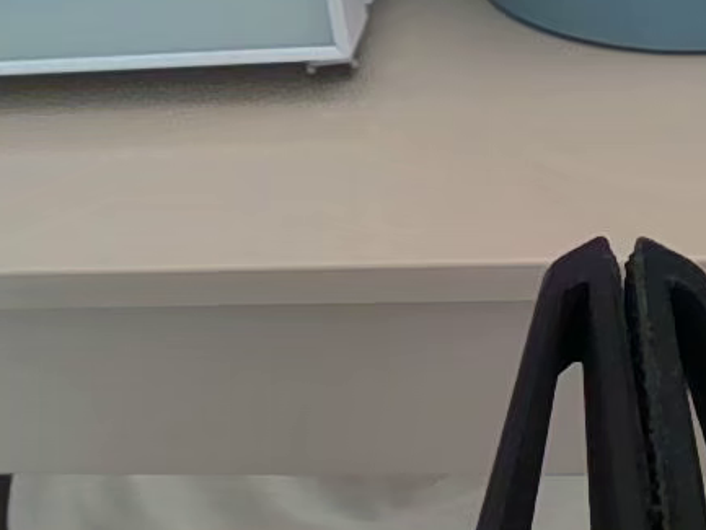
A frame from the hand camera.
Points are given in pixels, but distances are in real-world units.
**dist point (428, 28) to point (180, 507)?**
distance from point (428, 28) to point (180, 507) is roughly 28.8 centimetres

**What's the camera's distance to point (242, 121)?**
In camera coordinates, point (242, 121) has a depth of 39.8 centimetres.

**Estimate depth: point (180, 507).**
Looking through the camera, point (180, 507) is about 57.3 centimetres away.

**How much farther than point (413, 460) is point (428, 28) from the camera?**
Relative to point (413, 460), point (428, 28) is further back by 6.8 centimetres.

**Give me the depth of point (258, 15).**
The estimated depth of point (258, 15) from the camera is 38.9 centimetres.

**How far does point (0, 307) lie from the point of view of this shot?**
Point (0, 307) has a depth from the camera of 35.3 centimetres.

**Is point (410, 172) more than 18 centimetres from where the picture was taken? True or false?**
true

